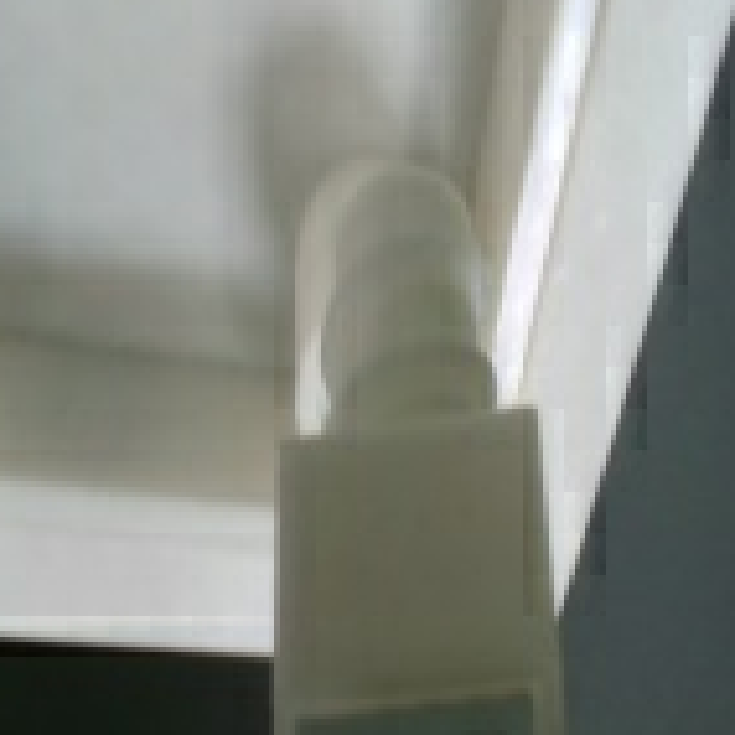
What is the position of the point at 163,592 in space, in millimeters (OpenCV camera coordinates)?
(-43, 27, 172)

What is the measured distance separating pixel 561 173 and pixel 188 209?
0.075 metres

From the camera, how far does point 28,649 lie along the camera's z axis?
218 millimetres

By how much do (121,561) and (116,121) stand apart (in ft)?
0.164

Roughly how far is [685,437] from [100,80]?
0.481ft

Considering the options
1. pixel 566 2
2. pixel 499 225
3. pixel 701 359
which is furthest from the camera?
pixel 701 359

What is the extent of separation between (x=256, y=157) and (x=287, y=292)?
0.064 ft

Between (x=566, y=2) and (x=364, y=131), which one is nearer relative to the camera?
(x=566, y=2)

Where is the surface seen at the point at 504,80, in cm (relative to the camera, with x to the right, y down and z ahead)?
(2.6, -3.0, 15.5)

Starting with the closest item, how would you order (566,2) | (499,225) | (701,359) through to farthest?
(566,2) < (499,225) < (701,359)

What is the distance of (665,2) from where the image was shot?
0.130 metres

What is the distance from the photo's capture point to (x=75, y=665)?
8.74 inches

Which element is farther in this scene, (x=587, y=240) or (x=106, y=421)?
(x=106, y=421)

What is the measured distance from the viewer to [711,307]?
19.3cm

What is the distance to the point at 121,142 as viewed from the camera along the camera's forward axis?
0.162m

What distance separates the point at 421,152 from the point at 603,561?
9.5 centimetres

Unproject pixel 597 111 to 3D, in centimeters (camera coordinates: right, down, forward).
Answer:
(3.8, -2.4, 13.6)

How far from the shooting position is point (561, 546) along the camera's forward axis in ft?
0.575

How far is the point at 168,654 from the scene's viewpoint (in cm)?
22.3

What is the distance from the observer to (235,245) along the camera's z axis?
17.2 cm

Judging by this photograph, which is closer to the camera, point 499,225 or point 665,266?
point 499,225

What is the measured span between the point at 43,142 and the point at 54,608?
5.5 cm

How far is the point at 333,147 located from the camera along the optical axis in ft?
0.542
